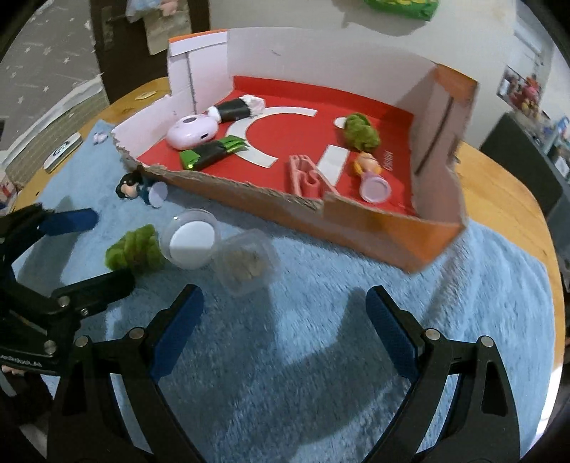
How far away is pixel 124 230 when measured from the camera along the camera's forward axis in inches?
5.57

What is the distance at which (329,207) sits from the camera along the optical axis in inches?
3.51

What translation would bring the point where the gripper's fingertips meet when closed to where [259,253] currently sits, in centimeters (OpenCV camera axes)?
(-1.5, -2.1, 0.5)

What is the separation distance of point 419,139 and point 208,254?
0.232 m

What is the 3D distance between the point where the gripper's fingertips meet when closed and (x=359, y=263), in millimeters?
49

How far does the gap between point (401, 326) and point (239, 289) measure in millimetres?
87

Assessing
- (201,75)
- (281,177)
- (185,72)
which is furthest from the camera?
(201,75)

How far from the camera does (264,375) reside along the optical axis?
0.304 ft

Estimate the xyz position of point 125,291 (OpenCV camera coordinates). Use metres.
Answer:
(-0.094, 0.039, 0.103)

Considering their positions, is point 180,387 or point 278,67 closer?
point 180,387

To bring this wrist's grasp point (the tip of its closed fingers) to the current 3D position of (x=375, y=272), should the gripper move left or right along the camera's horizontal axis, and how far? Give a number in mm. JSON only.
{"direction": "right", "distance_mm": 57}

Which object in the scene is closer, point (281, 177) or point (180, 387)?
point (180, 387)

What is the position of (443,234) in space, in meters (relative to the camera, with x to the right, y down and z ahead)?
(0.078, 0.004, 0.086)

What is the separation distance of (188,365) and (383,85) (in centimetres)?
31.6

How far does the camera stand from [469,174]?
21.0cm

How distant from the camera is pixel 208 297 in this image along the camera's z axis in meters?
0.117

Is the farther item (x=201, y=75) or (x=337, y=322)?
(x=201, y=75)

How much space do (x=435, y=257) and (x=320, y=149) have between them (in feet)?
0.461

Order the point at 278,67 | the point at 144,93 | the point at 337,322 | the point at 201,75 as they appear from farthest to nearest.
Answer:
the point at 144,93, the point at 278,67, the point at 201,75, the point at 337,322

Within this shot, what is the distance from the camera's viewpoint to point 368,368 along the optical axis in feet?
0.306

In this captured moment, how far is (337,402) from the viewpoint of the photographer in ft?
0.272

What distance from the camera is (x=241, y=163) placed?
0.177 meters

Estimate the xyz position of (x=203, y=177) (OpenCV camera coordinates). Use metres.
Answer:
(-0.040, -0.025, 0.103)

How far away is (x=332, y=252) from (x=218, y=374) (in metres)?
0.098

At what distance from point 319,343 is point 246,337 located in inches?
1.53

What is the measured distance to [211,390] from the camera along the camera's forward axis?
0.086m

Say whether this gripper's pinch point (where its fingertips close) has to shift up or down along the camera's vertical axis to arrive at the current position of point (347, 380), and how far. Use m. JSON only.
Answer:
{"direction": "down", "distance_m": 0.043}
